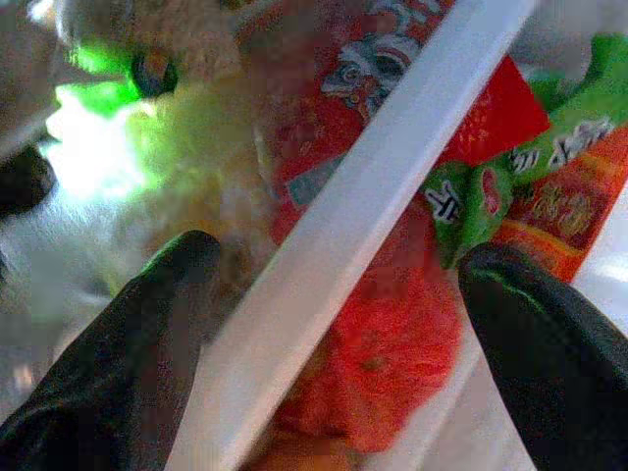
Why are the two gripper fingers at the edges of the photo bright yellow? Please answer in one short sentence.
The gripper fingers are not yellow; they are black.

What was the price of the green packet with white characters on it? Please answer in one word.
Unknown

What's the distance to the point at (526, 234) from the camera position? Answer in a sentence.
Its depth is about 10.2 in.

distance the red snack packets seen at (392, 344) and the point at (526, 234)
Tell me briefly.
Just about 4.7 in.

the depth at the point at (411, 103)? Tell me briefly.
Estimated at 5.6 in.

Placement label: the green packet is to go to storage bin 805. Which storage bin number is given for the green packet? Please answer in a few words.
Storage bin 805

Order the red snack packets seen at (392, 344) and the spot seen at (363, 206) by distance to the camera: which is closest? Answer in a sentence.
The spot seen at (363, 206) is closer to the camera.

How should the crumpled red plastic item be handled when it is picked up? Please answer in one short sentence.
It should be grasped gently and lifted slowly, so that the thin plastic does not tear.

